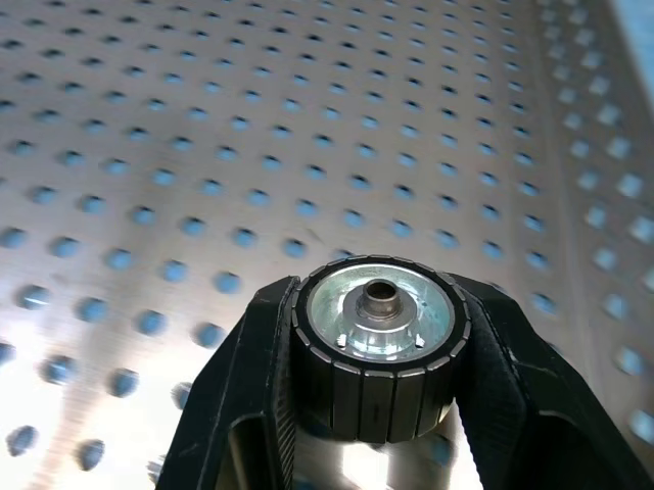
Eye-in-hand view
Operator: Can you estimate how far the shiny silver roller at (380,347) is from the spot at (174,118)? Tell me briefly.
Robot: Somewhere around 132 mm.
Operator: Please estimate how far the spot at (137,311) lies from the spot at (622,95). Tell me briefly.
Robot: Estimated: 246 mm.
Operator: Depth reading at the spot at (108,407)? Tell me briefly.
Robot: Approximately 107 mm.
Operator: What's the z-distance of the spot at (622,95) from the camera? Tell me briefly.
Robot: Approximately 204 mm.
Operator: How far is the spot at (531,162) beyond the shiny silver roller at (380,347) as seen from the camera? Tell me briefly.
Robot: Roughly 96 mm.
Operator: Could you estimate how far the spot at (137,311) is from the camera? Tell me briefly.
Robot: About 121 mm.
